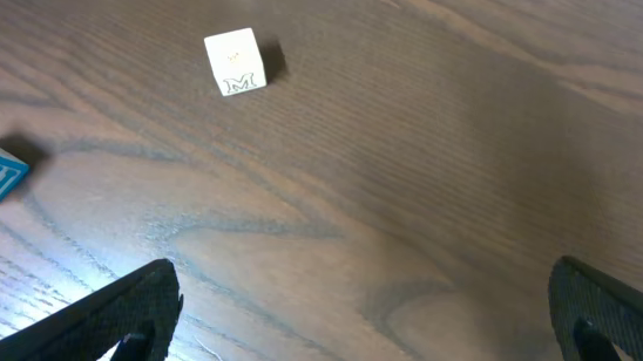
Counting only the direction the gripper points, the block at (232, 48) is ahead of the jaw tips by 7 inches.
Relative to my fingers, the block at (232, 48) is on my left.
